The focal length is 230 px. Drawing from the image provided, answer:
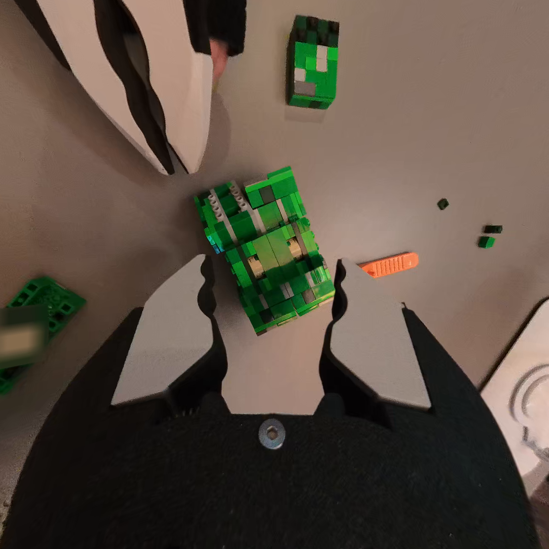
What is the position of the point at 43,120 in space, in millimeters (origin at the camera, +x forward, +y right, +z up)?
(157, -158, 105)

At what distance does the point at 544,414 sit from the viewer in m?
0.294

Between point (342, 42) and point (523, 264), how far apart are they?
0.290 m

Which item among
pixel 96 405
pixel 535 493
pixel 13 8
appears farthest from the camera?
pixel 535 493

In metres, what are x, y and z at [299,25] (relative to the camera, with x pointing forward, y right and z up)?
(0.159, 0.017, 0.172)

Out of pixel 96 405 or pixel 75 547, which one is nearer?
pixel 75 547

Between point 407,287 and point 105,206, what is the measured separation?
0.277 m

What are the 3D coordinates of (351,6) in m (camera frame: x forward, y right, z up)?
(0.177, 0.059, 0.206)

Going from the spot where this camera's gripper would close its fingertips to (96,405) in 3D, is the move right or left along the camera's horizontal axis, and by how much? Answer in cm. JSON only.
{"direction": "left", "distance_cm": 4.5}

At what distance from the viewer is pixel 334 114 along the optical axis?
19.1cm

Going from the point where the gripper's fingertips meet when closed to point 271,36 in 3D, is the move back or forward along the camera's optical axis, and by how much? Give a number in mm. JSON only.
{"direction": "forward", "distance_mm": 29}

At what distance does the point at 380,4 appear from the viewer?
18.1 centimetres

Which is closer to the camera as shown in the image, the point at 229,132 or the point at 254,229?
the point at 254,229

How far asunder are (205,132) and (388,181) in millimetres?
166

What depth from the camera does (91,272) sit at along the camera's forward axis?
7.12 inches

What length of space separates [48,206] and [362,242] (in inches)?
9.98

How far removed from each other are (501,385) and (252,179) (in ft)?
1.218

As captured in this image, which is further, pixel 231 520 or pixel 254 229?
pixel 254 229

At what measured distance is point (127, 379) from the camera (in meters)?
0.064

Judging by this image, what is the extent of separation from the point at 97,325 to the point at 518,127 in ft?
1.389

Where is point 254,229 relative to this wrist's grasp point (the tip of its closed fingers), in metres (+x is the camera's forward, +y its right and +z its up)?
(0.006, -0.014, 0.019)

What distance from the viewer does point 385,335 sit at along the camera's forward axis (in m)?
0.078

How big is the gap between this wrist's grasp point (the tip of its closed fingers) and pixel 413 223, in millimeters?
160

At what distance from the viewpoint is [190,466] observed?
45mm

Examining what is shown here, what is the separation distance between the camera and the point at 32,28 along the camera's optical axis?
14.8cm

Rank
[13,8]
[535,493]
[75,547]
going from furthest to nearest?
[535,493]
[13,8]
[75,547]

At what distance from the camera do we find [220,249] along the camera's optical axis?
0.148 meters
